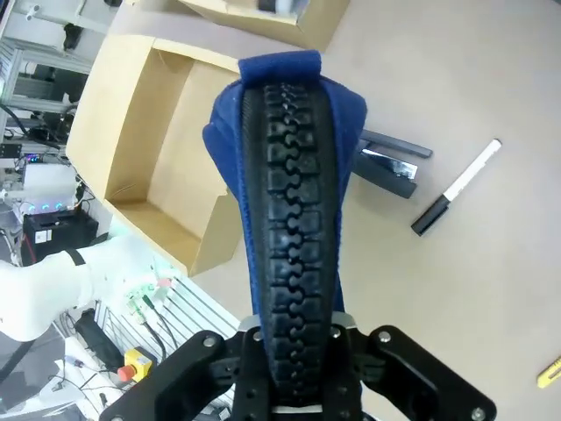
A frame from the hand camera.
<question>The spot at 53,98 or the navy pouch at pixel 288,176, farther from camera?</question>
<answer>The spot at 53,98.</answer>
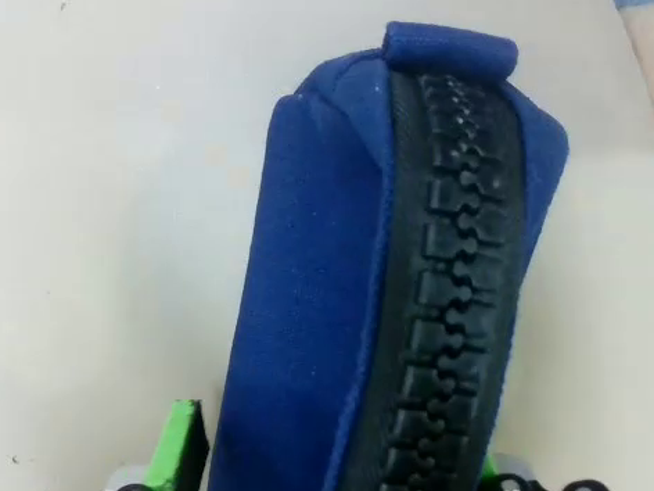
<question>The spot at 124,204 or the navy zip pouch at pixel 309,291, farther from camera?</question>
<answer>The spot at 124,204.</answer>
